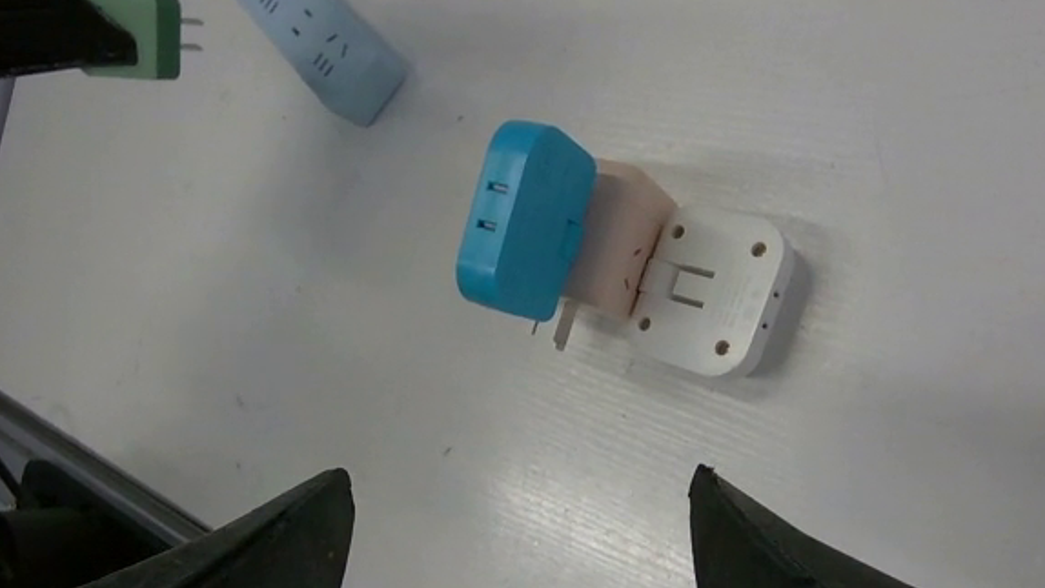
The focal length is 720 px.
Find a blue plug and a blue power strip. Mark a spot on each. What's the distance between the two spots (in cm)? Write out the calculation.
Blue plug: at (534, 192), depth ≈ 23.8 cm
Blue power strip: at (328, 42), depth ≈ 40.1 cm
Difference across the image ≈ 17.7 cm
Depth difference = 40.1 - 23.8 = 16.3 cm
Straight-line distance = √(difference across the image² + depth difference²) = √(17.7² + 16.3²) = 24.1 cm
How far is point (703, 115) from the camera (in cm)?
32.1
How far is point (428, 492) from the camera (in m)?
0.38
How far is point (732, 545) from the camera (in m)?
0.11
